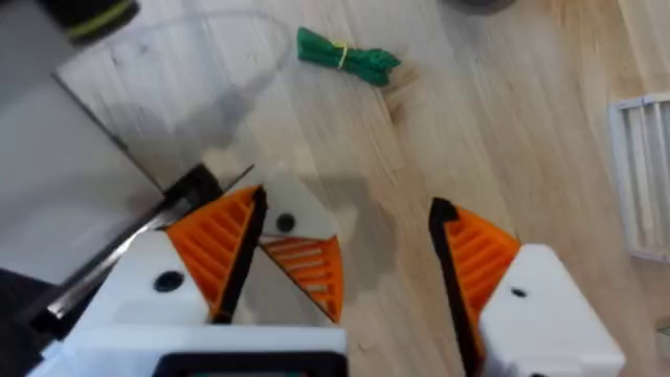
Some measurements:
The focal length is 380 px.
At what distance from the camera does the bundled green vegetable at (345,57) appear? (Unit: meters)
0.366 m.
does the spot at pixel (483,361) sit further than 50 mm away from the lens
Yep.
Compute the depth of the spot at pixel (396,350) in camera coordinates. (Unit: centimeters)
40.0 cm.
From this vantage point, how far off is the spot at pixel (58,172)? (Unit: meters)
0.128 m.
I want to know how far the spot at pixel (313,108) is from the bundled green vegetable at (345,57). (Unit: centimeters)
5.8 cm.
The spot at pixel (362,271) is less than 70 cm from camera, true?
Yep.
